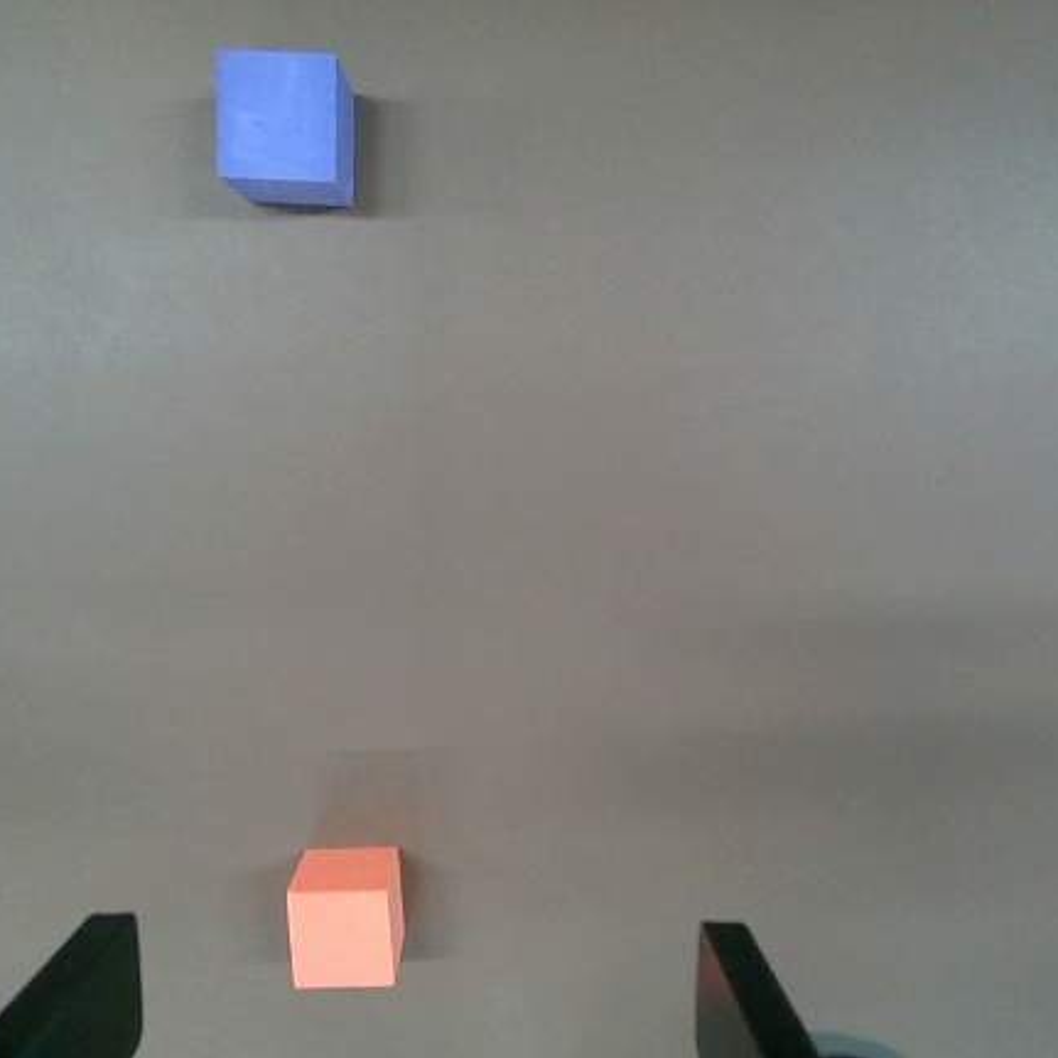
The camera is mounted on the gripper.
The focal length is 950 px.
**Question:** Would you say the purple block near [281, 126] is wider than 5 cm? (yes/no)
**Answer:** Yes

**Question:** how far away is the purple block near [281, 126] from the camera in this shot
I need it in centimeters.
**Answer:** The camera is 47.2 cm from the purple block near [281, 126].

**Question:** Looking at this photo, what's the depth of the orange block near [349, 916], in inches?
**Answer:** Roughly 22.1 in.

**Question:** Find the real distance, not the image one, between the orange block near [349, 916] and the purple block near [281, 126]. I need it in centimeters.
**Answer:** It's about 43.5 cm.

